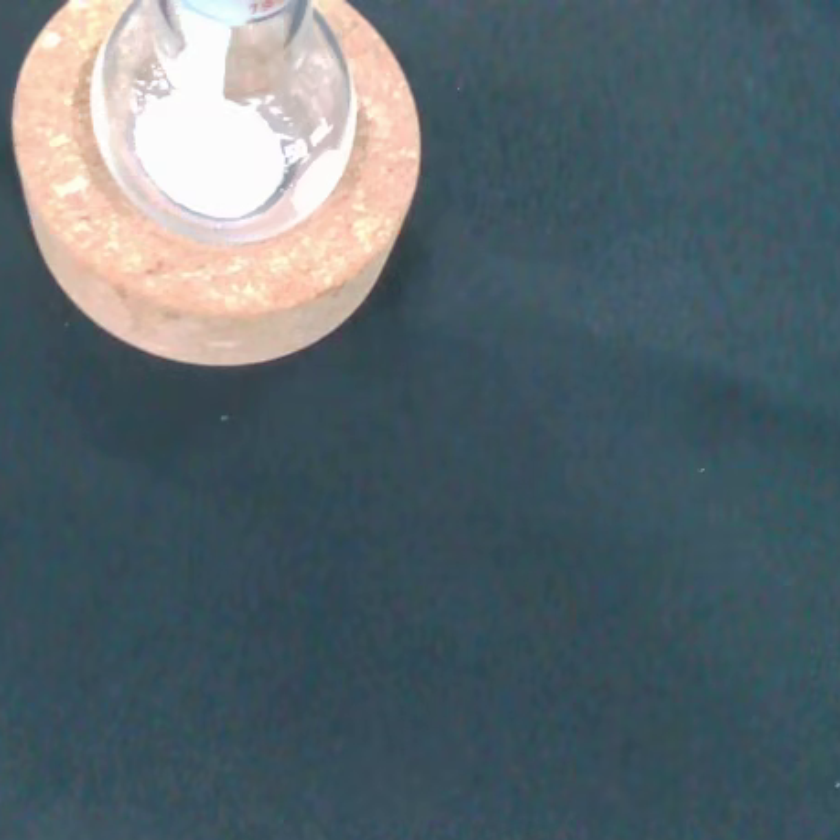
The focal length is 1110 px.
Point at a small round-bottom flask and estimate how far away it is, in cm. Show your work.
Location: (222, 99)
Edges: (94, 121), (354, 121)
Span in the image = 354 - 94 = 260 px
True span: about 4.8 cm
Depth = focal length * true span / span in the image = 1110 * 4.8 / 260 = 20.5 cm
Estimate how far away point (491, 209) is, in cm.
25.2
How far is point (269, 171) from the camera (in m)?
0.207
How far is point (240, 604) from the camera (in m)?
0.218
